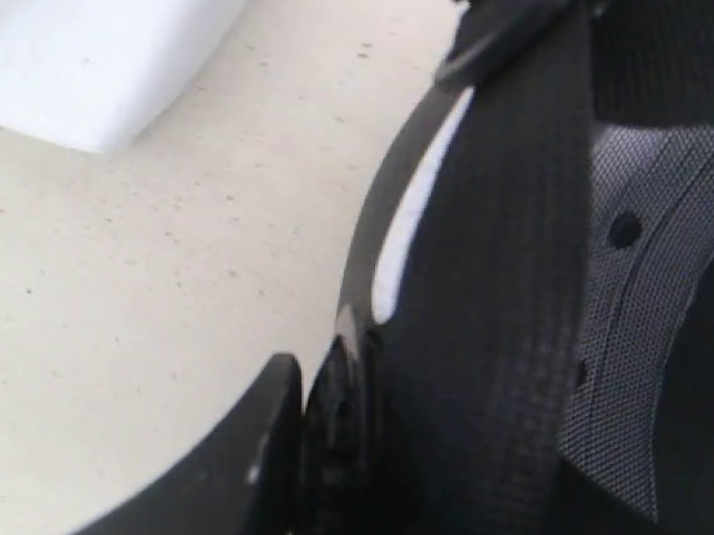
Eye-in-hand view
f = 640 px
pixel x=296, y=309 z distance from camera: 24.6 centimetres.
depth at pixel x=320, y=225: 24.5 centimetres.
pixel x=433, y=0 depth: 24.8 centimetres.
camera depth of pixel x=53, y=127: 20.1 centimetres.
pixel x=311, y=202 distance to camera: 24.5 centimetres.
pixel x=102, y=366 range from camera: 23.8 centimetres.
